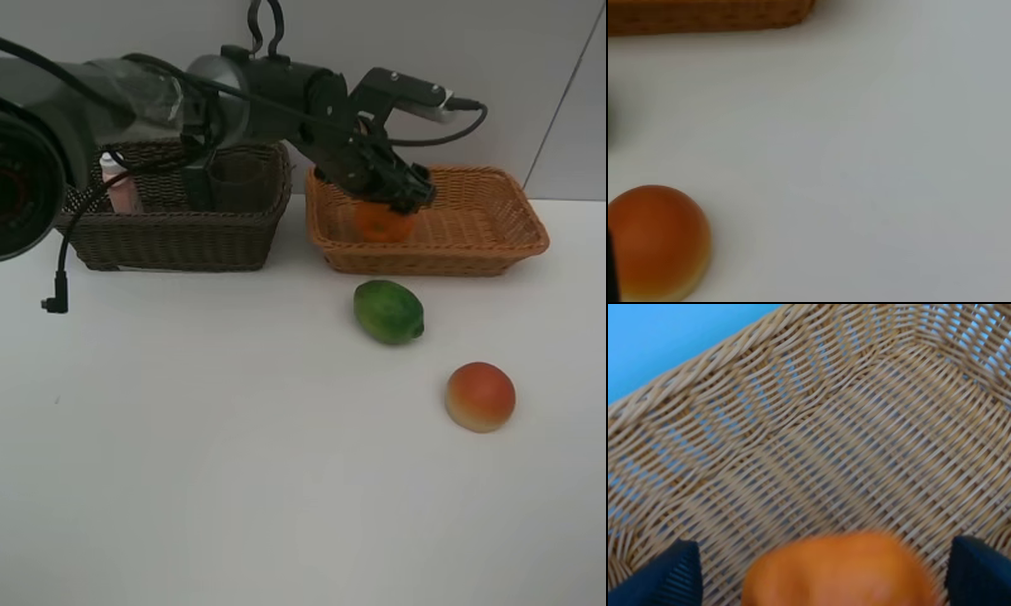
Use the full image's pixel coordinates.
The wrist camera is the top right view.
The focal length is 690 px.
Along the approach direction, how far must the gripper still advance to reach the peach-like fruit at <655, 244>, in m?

The forward distance from the fingertips along the gripper's pointing direction to the peach-like fruit at <655, 244> is 0.214 m.

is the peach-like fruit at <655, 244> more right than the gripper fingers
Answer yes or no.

no

